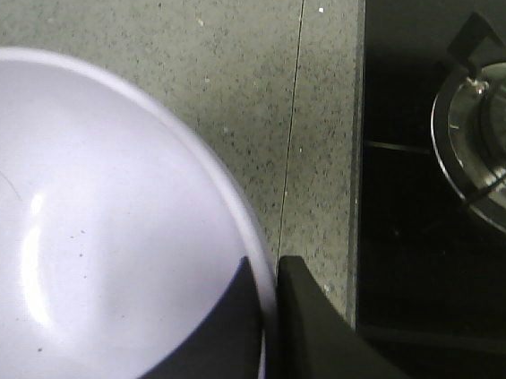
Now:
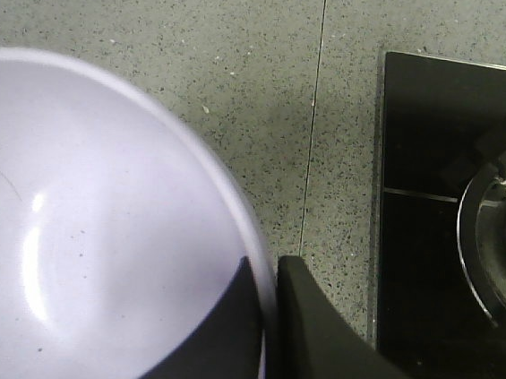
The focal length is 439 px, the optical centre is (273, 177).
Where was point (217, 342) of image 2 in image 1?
on the gripper
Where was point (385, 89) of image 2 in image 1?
[365, 6]
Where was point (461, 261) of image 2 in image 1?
[435, 150]
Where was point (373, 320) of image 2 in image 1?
[355, 201]
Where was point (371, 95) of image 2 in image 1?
[352, 12]
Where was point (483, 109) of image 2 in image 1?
[455, 23]
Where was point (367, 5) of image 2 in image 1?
out of view
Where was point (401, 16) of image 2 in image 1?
out of view
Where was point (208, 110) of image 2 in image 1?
[200, 24]
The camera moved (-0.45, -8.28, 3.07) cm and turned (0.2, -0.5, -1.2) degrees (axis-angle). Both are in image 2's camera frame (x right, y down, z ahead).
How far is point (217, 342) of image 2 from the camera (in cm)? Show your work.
In image 1: it moves with the camera, so can't triangulate
Depth by eye ≈ 7.5 cm
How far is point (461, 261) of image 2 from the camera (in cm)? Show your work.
In image 1: (435, 150)
Lens distortion: small
With the camera's turn undone = (435, 150) rotated by (-0.2, 0.5, 1.2) degrees = (440, 155)
Shift in y = 155 - 261 = -106 px
Pixels from centre = 155 - 177 = -22 px
Depth = (focal length × move down - pixels from centre × move ahead) / shift = (439 × (-8.28) - (-22) × 3.07) / (-106) = (-3634.92 - (-67.54)) / (-106) = -3567.38 / (-106) = 33.7 cm
